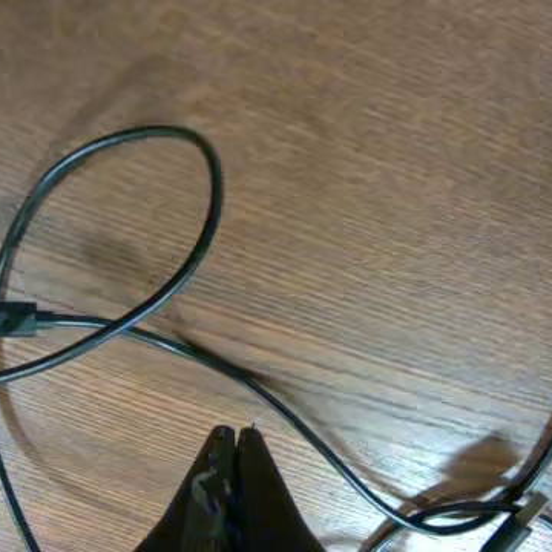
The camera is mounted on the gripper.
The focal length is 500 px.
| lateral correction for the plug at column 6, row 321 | left |
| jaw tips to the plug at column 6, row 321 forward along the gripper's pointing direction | 7.8 centimeters |
